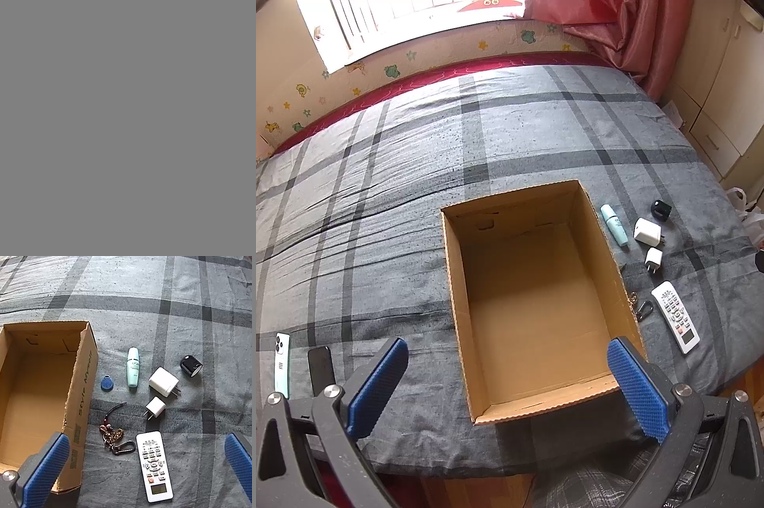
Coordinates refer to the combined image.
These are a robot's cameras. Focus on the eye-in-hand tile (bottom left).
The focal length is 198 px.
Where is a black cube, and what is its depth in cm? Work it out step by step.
Pixel: (190, 365)
Endpoints: (182, 357), (198, 372)
Size in the image = √((198 - 182)² + (372 - 357)²) = 22 px
Physical size ≈ 4.6 cm
Distance = focal length · physical size / size in the image = 198 · 4.6 / 22 = 41.4 cm
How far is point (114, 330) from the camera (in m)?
0.468
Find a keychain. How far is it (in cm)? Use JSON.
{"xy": [117, 437], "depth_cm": 36.7}
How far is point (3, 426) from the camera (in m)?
0.353
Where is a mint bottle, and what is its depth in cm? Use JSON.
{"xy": [133, 371], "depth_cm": 40.7}
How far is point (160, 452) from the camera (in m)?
0.345
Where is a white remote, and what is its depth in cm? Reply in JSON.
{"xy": [154, 466], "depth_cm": 33.4}
